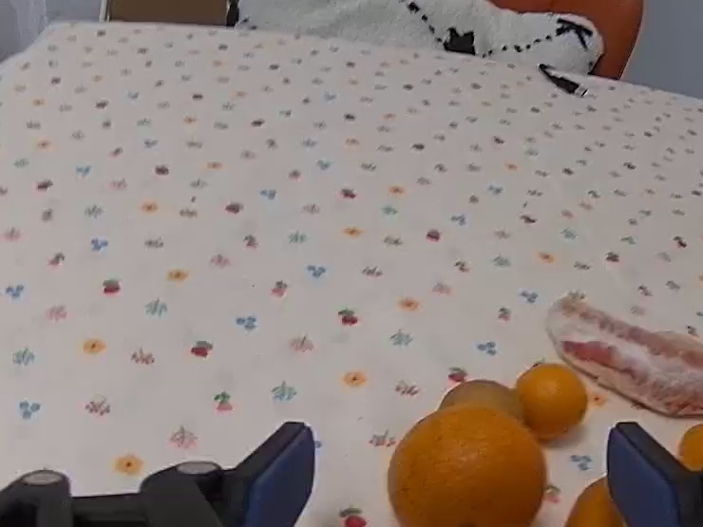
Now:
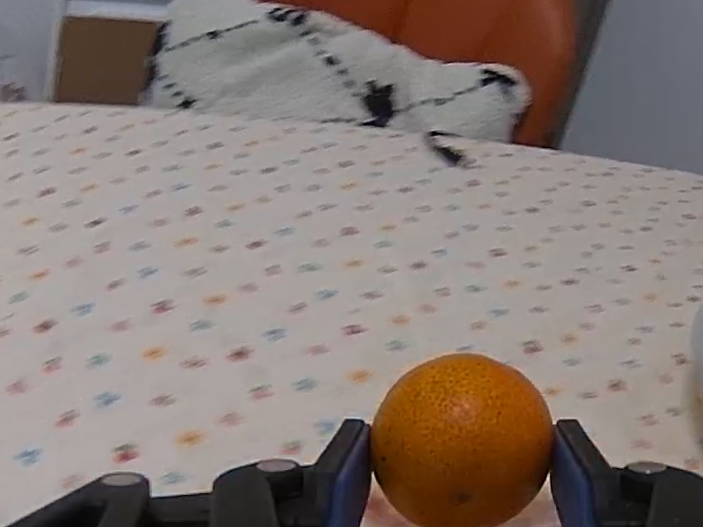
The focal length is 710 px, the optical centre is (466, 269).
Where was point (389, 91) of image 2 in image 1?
[470, 37]
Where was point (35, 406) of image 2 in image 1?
[240, 278]
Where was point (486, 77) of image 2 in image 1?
[562, 26]
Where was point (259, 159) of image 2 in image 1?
[394, 78]
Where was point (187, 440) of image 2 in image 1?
[403, 306]
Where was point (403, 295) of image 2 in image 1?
[557, 197]
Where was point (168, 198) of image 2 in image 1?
[321, 106]
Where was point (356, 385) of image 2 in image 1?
[543, 265]
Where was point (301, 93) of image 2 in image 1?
[385, 37]
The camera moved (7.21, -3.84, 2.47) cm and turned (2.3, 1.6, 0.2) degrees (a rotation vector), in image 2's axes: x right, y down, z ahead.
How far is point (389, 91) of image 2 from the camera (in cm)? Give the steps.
In image 1: (470, 37)
Lens distortion: too large to triangulate
Depth ≈ 84.0 cm
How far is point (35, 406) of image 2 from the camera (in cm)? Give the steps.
In image 1: (240, 278)
Lens distortion: too large to triangulate
Depth ≈ 23.0 cm
